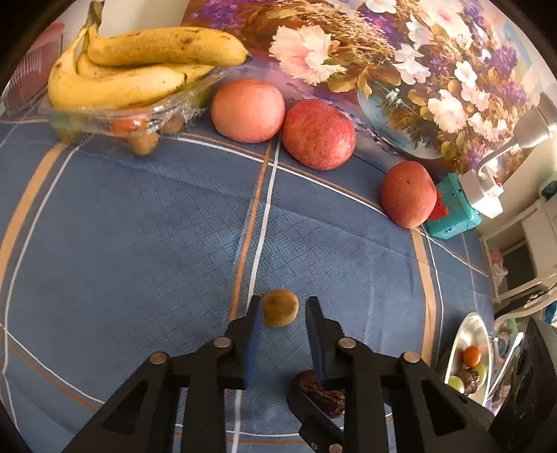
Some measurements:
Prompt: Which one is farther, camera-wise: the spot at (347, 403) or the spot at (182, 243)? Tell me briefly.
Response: The spot at (182, 243), by depth.

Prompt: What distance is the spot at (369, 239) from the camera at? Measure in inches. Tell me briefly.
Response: About 7.8 inches.

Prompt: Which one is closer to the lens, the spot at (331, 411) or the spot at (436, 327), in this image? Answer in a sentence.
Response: The spot at (331, 411) is closer to the camera.

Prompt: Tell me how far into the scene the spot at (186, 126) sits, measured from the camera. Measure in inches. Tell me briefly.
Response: Estimated at 6.7 inches.

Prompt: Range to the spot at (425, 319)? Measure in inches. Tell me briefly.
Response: About 7.4 inches.

